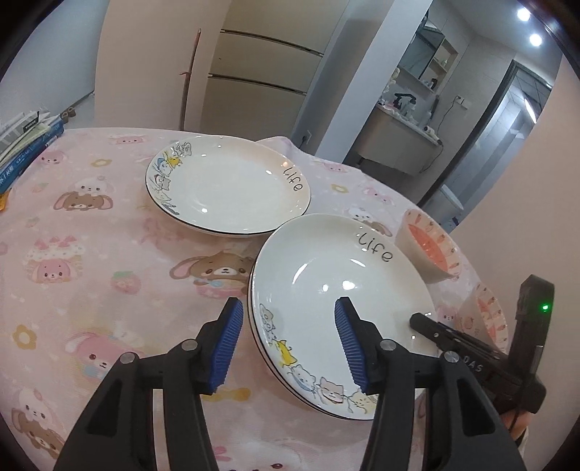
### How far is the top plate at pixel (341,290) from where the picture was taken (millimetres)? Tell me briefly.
221 mm or so.

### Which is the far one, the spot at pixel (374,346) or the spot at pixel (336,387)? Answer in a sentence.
The spot at pixel (336,387) is farther.

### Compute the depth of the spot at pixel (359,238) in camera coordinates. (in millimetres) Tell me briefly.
Depth: 248 mm.

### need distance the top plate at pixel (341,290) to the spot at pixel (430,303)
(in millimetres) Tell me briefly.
Roughly 109 mm.

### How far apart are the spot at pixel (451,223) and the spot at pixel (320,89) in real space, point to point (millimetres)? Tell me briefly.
Close to 2764 mm.

